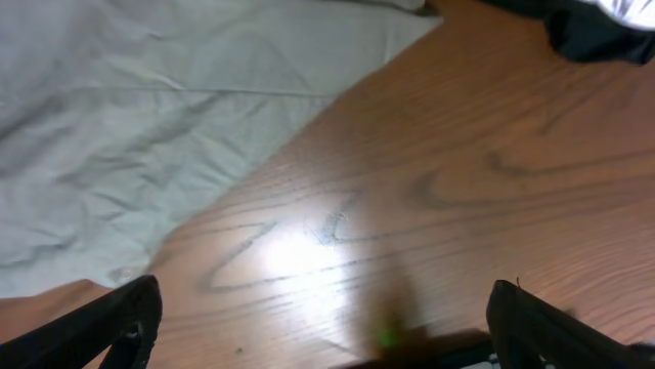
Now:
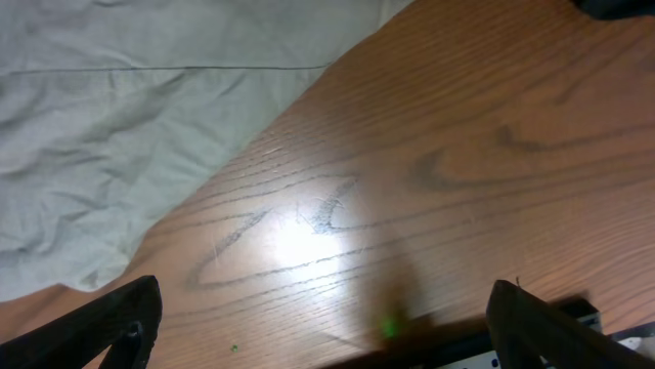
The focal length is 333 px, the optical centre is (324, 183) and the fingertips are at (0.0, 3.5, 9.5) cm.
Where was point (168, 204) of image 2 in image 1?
[192, 208]
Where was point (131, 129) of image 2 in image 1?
[168, 141]
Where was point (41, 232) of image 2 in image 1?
[78, 230]
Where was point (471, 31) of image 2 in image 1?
[463, 68]
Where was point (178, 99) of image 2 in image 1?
[209, 118]
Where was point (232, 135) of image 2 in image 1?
[253, 150]
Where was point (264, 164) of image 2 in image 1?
[277, 178]
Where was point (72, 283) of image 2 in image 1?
[97, 279]
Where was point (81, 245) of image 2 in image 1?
[113, 243]
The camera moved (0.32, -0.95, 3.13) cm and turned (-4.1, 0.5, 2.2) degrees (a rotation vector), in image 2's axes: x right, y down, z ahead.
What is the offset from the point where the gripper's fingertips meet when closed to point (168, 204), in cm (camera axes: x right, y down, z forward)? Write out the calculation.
Match in image 1: (192, 208)
Lens distortion: small
With the camera's turn undone = (192, 208) rotated by (4.1, -0.5, -2.2) degrees = (190, 189)
Shift in x = 190 - 168 = 22 px
Pixels from centre = 190 - 324 = -134 px
Depth = (focal length × move right - pixels from centre × move ahead) / shift = (333 × 0.32 - (-134) × 3.13) / 22 = (106.56 - (-419.42)) / 22 = 525.98 / 22 = 23.9 cm
Right of the camera = (x - centre x) × depth / focal length = (168 - 324) × 23.9 / 333 = -11.2 cm
Down from the camera = (y - centre y) × depth / focal length = (204 - 183) × 23.9 / 333 = 1.5 cm
Offset = (right, down, depth) - fingertips = (-11.2, 1.5, 23.9) - (0.0, 3.5, 9.5) = (-11.2, -2.0, 14.4) cm
Is that point where the fingertips would close? no
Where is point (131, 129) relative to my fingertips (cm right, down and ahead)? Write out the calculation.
Match in image 1: (168, 141)
Lens distortion: small
With the camera's turn undone = (168, 141) rotated by (4.1, -0.5, -2.2) degrees = (161, 123)
Shift in x = 161 - 131 = 30 px
Pixels from centre = 161 - 324 = -163 px
Depth = (focal length × move right - pixels from centre × move ahead) / shift = (333 × 0.32 - (-163) × 3.13) / 30 = (106.56 - (-510.19)) / 30 = 616.75 / 30 = 20.6 cm
Right of the camera = (x - centre x) × depth / focal length = (131 - 324) × 20.6 / 333 = -11.9 cm
Down from the camera = (y - centre y) × depth / focal length = (129 - 183) × 20.6 / 333 = -3.3 cm
Offset = (right, down, depth) - fingertips = (-11.9, -3.3, 20.6) - (0.0, 3.5, 9.5) = (-11.9, -6.8, 11.1) cm
Is that point where the fingertips would close? no
